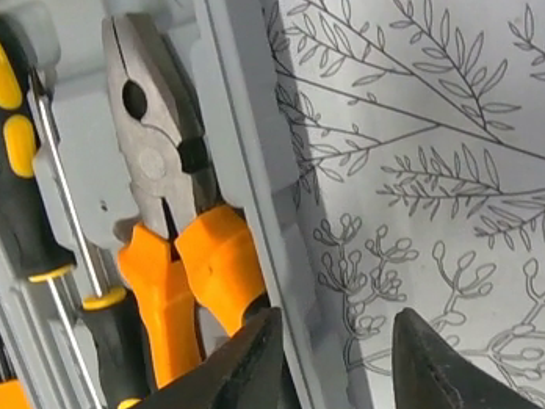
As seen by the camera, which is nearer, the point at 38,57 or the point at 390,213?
the point at 390,213

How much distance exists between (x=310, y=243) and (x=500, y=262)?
0.179ft

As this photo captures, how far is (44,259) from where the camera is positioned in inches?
8.14

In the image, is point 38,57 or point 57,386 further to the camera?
point 57,386

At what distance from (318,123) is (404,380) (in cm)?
7.6

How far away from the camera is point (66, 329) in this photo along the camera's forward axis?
0.219 m

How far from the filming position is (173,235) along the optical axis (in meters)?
0.175

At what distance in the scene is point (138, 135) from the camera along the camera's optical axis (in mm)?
172

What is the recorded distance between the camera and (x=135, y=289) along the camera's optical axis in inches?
7.25

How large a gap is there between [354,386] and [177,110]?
96mm

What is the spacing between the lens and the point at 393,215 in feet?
0.529

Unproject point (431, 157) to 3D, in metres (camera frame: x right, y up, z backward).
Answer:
(0.040, 0.012, -0.151)

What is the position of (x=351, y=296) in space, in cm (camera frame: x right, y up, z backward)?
(2.3, -2.7, -17.6)

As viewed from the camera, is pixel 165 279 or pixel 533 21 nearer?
pixel 533 21

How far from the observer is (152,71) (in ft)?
0.539

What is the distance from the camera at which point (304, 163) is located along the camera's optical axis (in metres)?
0.171

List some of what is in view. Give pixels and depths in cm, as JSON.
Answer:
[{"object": "pliers", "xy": [169, 199], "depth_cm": 17.2}]

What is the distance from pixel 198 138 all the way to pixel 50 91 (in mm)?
58
